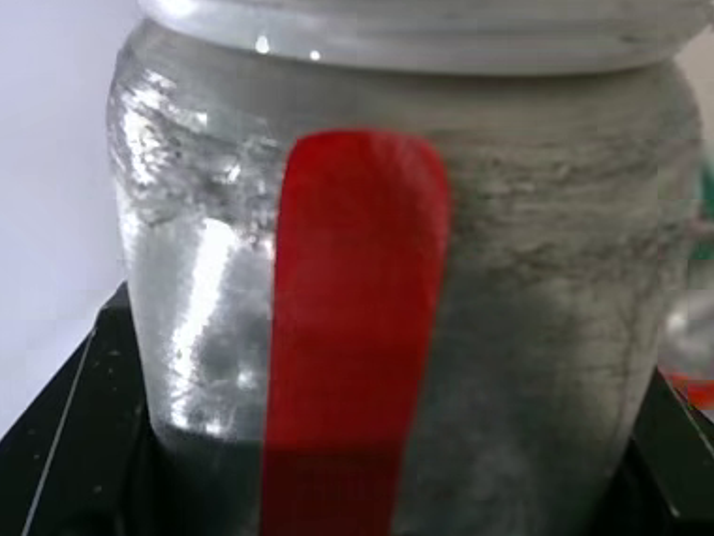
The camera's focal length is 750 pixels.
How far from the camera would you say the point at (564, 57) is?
Estimated at 5.5 cm.
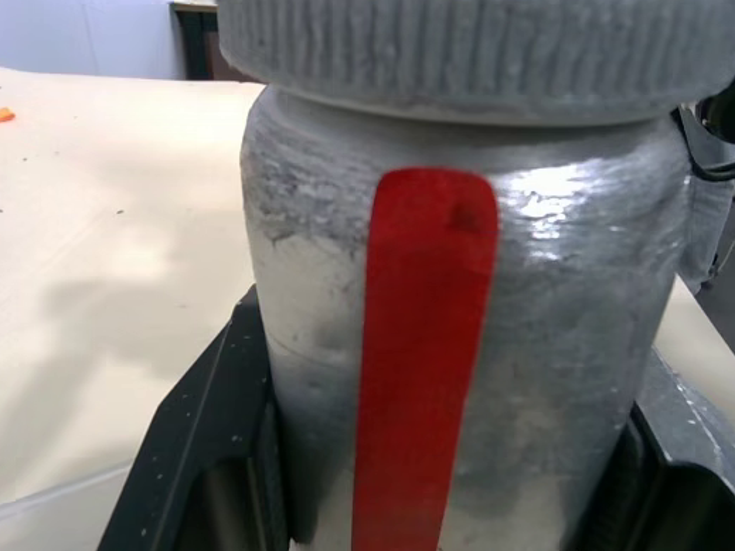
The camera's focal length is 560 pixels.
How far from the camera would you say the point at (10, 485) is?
Estimated at 22.3 cm.
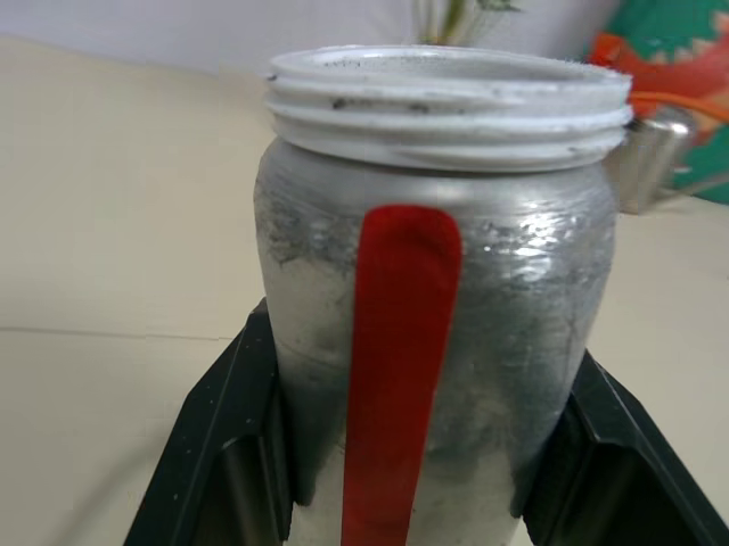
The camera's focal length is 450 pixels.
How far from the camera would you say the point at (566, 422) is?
Estimated at 6.1 cm.
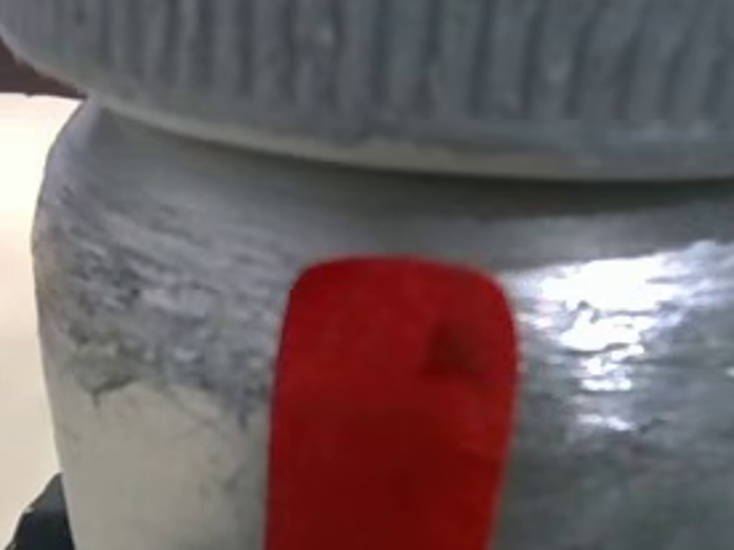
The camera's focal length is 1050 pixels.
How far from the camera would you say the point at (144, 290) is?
Estimated at 5.5 cm.
